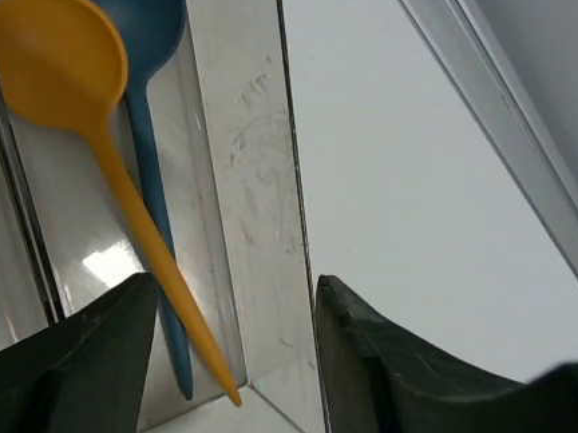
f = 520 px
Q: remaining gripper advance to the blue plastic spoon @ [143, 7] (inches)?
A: 3.2 in
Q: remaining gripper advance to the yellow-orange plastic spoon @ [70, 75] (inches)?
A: 2.3 in
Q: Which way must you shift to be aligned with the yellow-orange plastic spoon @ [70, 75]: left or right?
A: left
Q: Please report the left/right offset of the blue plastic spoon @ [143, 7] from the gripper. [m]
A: 0.030 m left
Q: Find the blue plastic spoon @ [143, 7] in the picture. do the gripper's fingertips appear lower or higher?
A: lower
